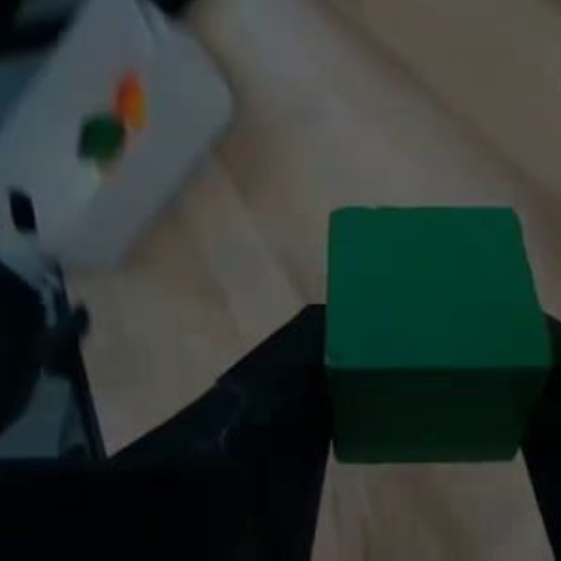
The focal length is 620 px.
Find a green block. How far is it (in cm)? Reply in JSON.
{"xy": [439, 337], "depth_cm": 8.3}
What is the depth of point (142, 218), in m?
0.46
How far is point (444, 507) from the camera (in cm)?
26.8
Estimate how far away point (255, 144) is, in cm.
42.6
